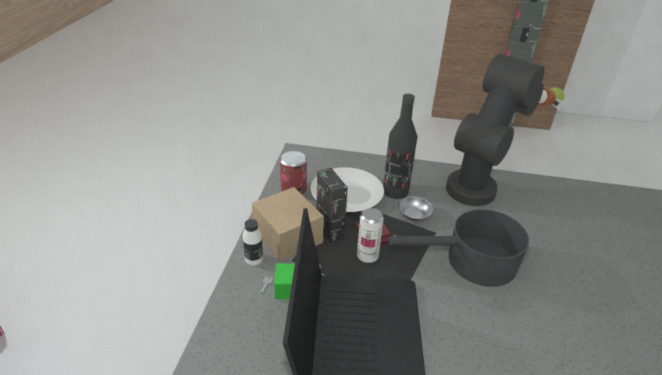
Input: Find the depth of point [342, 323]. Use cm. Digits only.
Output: 102
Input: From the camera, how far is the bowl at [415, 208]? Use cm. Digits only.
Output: 134
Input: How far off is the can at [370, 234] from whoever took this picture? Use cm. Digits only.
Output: 112
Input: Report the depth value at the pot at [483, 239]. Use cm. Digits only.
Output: 126
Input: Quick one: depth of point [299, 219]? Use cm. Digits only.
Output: 117
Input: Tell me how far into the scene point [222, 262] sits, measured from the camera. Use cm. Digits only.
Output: 201
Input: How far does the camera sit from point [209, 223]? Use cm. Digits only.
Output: 220
